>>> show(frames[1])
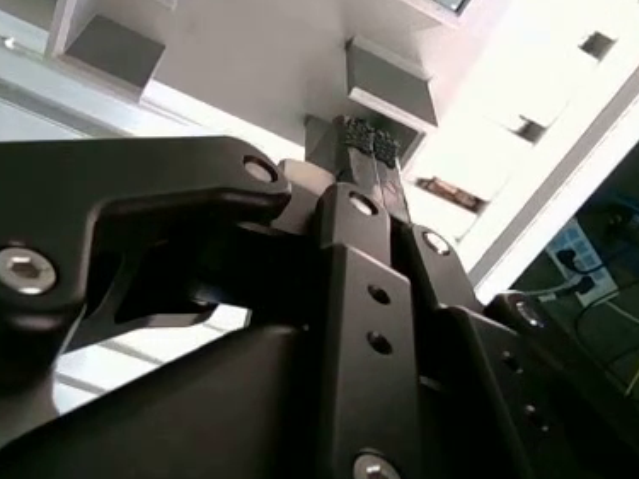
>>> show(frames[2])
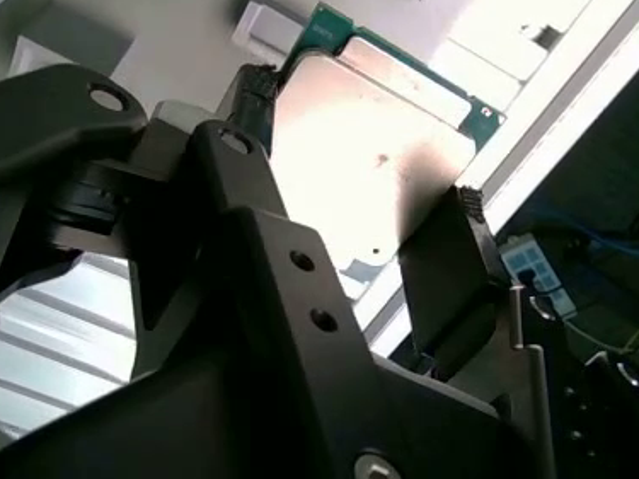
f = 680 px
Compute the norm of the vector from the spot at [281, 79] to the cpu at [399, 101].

0.025 m

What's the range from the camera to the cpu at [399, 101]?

0.143 m

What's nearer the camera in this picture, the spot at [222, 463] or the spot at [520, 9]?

The spot at [222, 463]

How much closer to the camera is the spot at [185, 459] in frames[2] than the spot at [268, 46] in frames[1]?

0.189 m

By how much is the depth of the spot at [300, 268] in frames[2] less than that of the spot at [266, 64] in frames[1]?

0.167 m

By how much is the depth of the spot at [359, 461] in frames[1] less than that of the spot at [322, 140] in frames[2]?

0.077 m

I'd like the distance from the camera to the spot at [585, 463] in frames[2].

0.088 m

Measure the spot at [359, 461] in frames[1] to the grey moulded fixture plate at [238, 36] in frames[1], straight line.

0.210 m

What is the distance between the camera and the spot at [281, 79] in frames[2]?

0.142 m

